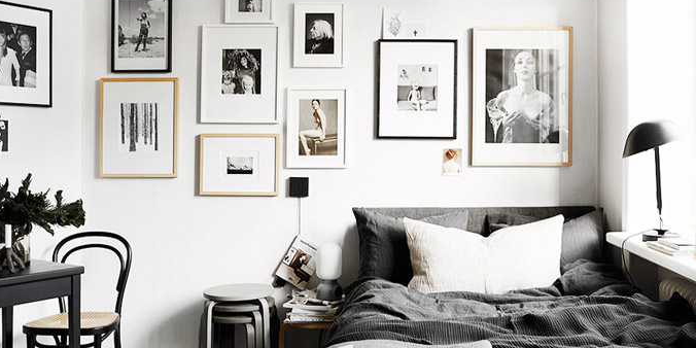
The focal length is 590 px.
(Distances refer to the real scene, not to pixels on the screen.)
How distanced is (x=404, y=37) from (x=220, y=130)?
1156 millimetres

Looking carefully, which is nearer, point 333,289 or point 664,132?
point 664,132

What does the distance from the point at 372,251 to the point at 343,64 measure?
3.48 feet

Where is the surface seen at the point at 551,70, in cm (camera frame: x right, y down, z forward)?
(114, -58, 328)

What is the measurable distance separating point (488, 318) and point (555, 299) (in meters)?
0.57

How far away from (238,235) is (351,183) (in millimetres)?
708

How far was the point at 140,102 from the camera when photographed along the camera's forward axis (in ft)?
11.0

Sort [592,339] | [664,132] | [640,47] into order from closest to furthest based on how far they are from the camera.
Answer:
[592,339]
[664,132]
[640,47]

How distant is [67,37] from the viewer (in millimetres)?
3335

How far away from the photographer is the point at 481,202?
3.30 m

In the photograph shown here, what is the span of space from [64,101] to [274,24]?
1253mm

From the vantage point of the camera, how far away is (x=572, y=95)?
130 inches

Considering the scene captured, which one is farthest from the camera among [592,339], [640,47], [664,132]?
[640,47]

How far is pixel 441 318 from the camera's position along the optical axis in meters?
2.27

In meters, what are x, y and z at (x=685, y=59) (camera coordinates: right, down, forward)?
(1.65, -0.56, 2.86)

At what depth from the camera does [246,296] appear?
9.67 ft

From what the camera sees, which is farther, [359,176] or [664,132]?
[359,176]

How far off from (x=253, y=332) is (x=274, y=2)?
5.88 feet

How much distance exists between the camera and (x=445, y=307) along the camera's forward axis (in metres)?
2.44

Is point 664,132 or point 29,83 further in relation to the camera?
point 29,83

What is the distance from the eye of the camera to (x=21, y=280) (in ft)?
7.74

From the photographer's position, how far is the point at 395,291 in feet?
8.52

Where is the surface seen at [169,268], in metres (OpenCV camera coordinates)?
(-1.02, 0.54, 3.36)
